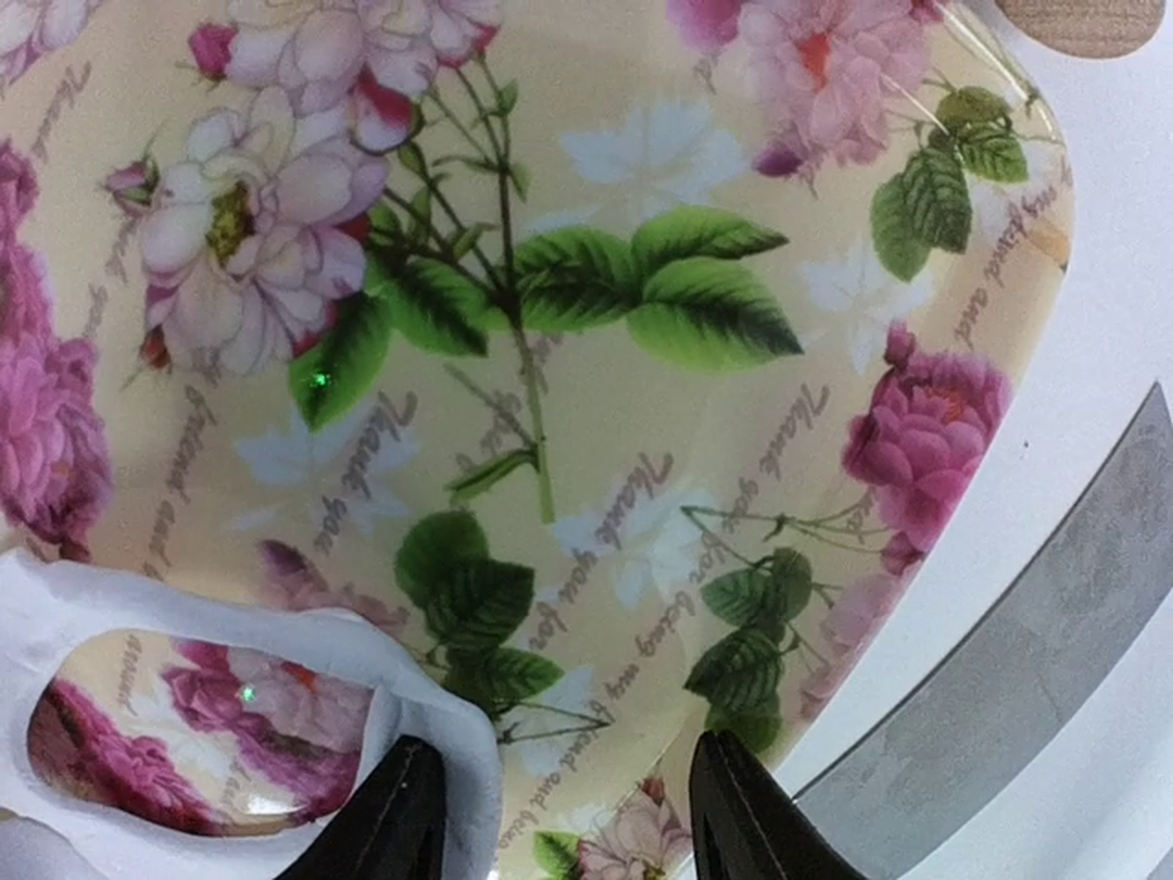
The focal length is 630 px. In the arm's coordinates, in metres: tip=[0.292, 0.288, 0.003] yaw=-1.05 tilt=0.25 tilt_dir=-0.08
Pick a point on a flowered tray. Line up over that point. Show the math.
Flowered tray: at (576, 340)
Spot straight below the gripper: (582, 735)
Gap right in the image: about -0.001 m
Gap up in the image: about 0.065 m
Image right, in the arm's axes = (cos(yaw), sin(yaw)) = (cos(-1.05), sin(-1.05)) = (0.498, -0.867)
Image up, in the arm's axes = (-sin(yaw), cos(yaw)) = (0.867, 0.498)
Move = gap right * image right + gap up * image up = -0.001 * (0.498, -0.867) + 0.065 * (0.867, 0.498) = (0.056, 0.033) m
Target = tip + move = (0.292, 0.288) + (0.056, 0.033) = (0.348, 0.321) m
Length of the move = sqrt(0.056^2 + 0.033^2) = 0.065 m
Lined up before moving (within 0.02 m)? 0.065 >= 0.02, so no
